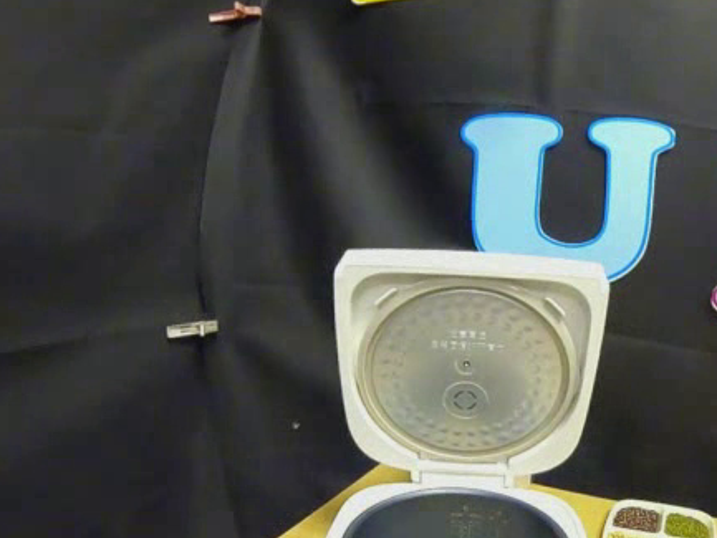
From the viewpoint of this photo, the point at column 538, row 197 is 30.4 in away.
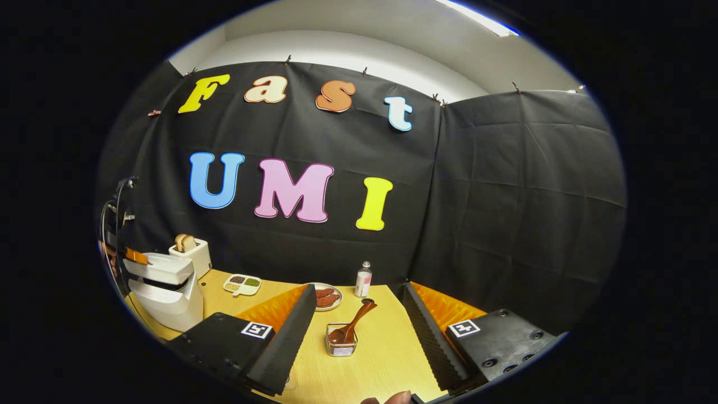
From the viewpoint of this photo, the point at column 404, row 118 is 40.0 in away.
